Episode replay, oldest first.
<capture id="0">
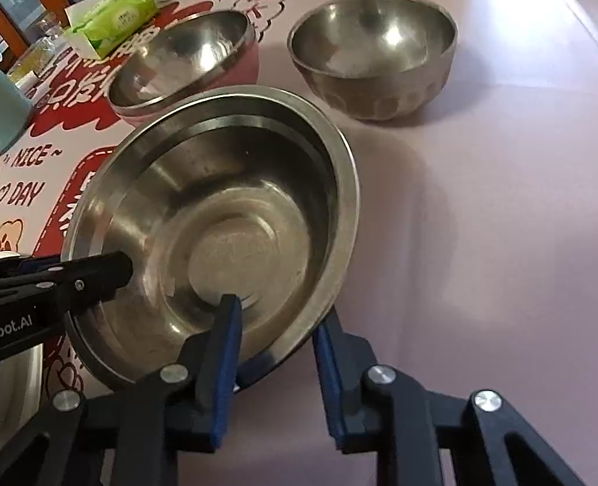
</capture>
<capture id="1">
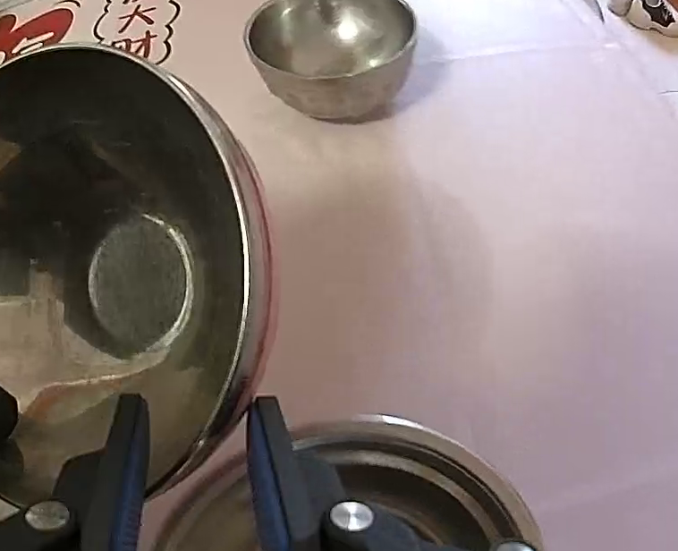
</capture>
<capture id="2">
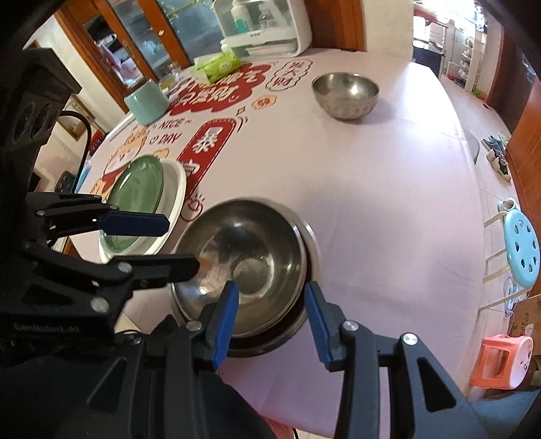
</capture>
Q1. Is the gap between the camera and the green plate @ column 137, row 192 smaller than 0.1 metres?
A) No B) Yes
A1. A) No

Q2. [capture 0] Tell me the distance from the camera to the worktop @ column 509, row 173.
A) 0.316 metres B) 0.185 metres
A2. B) 0.185 metres

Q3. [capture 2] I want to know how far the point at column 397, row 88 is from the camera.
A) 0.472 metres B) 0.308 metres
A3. B) 0.308 metres

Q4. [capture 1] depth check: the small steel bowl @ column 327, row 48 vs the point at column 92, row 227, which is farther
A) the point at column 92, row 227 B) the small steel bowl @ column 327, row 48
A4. B) the small steel bowl @ column 327, row 48

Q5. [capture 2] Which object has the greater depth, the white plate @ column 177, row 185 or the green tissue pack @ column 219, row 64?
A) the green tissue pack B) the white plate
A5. A) the green tissue pack

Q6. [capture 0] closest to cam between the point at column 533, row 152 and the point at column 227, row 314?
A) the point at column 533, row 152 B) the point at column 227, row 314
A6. B) the point at column 227, row 314

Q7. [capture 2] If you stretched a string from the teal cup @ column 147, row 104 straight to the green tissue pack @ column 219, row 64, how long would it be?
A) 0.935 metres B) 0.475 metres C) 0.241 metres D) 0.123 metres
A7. C) 0.241 metres

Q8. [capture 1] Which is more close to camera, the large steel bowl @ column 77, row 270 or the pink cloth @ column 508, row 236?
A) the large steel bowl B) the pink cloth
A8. A) the large steel bowl

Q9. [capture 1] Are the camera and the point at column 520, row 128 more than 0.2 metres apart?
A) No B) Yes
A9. B) Yes

